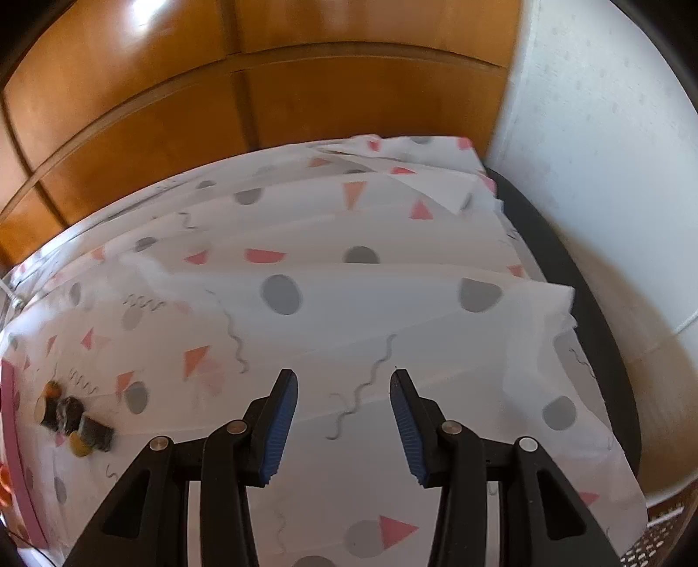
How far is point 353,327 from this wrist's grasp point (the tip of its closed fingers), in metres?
0.061

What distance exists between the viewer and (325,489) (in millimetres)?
145

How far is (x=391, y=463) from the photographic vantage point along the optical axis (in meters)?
0.153

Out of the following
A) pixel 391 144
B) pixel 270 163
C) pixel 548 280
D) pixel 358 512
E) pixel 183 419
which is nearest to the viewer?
pixel 358 512

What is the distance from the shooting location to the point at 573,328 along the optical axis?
20.0 cm

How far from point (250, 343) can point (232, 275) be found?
5.5cm

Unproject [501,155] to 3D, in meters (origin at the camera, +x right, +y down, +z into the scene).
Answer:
(0.279, -0.264, 0.361)

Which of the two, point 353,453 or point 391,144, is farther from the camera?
point 391,144

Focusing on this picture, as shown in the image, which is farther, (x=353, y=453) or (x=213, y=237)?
(x=213, y=237)

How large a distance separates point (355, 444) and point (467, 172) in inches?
11.63

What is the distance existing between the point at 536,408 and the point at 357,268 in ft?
0.553

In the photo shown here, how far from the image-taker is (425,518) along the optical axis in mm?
131

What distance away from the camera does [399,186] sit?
0.253 m

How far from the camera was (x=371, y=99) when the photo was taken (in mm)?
278

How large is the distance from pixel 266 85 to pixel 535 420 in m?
0.434

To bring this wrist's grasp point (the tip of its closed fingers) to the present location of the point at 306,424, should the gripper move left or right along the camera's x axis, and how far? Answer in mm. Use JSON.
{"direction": "left", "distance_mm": 26}

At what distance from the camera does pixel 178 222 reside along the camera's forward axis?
0.770 feet

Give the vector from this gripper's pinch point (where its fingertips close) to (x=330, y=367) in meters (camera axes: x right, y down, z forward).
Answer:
(-0.010, 0.008, 0.057)

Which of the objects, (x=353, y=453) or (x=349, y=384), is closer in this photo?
(x=353, y=453)

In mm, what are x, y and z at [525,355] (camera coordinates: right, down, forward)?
(124, 35, 151)

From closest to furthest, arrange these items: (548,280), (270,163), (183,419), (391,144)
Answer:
(183,419) < (548,280) < (391,144) < (270,163)

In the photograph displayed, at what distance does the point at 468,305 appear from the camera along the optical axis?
0.162 metres

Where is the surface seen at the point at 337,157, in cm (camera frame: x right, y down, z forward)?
(-0.7, -18.4, 30.0)

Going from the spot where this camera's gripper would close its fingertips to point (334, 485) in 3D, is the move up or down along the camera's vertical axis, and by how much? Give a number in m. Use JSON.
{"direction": "down", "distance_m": 0.082}

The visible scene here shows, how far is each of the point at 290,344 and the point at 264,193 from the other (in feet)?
0.492

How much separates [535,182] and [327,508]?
1.569 feet

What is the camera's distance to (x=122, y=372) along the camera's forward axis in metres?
0.183
